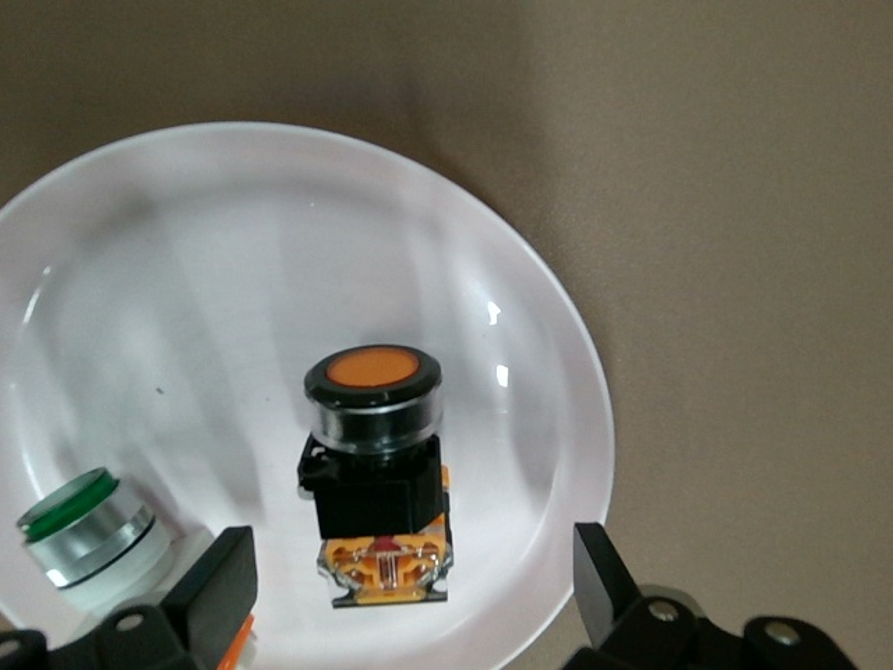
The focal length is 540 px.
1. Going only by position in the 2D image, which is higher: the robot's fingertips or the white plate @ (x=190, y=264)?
the white plate @ (x=190, y=264)
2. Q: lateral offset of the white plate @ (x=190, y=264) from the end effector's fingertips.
6 cm left
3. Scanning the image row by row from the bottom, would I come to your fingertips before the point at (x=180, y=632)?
no
